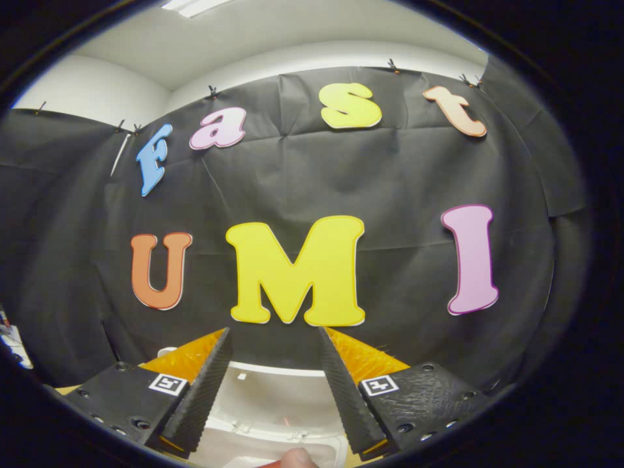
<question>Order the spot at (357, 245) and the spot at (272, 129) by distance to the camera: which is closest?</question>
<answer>The spot at (357, 245)</answer>
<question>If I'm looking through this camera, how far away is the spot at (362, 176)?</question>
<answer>20.1in</answer>
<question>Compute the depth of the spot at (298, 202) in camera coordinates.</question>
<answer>20.5in</answer>
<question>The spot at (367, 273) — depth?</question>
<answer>18.3in</answer>
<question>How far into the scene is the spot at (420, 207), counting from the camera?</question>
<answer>18.4in</answer>
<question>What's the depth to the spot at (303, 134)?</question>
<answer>22.1in</answer>
